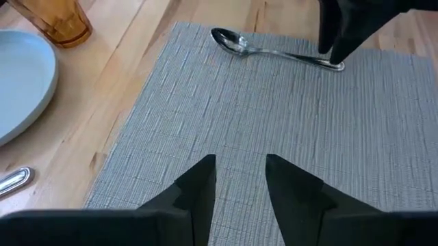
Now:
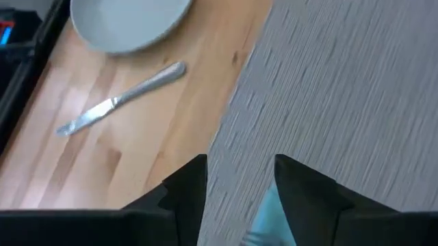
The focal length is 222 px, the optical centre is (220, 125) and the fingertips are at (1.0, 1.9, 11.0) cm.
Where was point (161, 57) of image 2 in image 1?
[6, 162]
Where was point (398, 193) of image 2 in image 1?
out of view
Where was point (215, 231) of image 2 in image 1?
out of view
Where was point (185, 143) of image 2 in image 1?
out of view
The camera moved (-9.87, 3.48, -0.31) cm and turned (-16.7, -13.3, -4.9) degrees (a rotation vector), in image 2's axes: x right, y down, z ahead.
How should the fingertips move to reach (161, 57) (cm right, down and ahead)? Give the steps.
In image 1: (6, 162)
Lens distortion: small
Without the rotation = (6, 162) rotated by (16.7, 13.3, 4.9) degrees = (88, 82)
Shift in x = 88 - 161 = -73 px
Pixels from centre = 88 - 220 = -132 px
Depth = (focal length * move right - pixels from centre * move ahead) / shift = (222 * (-9.87) - (-132) * (-0.31)) / (-73) = (-2191.14 - 40.92) / (-73) = -2232.06 / (-73) = 30.6 cm
Right of the camera = (x - centre x) * depth / focal length = (161 - 220) * 30.6 / 222 = -8.1 cm
Down from the camera = (y - centre y) * depth / focal length = (57 - 125) * 30.6 / 222 = -9.4 cm
Offset = (right, down, depth) - fingertips = (-8.1, -9.4, 30.6) - (1.0, 1.9, 11.0) = (-9.1, -11.3, 19.6) cm
Would the fingertips close on that exact spot? no
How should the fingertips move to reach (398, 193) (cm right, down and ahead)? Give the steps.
In image 1: out of view, so can't triangulate
Depth ≈ 20.9 cm
Right of the camera ≈ 17.0 cm
Down from the camera ≈ 6.5 cm
Offset = (right, down, depth) - fingertips = (17.0, 6.5, 20.9) - (1.0, 1.9, 11.0) = (16.0, 4.6, 9.9) cm
Would the fingertips close on that exact spot? no
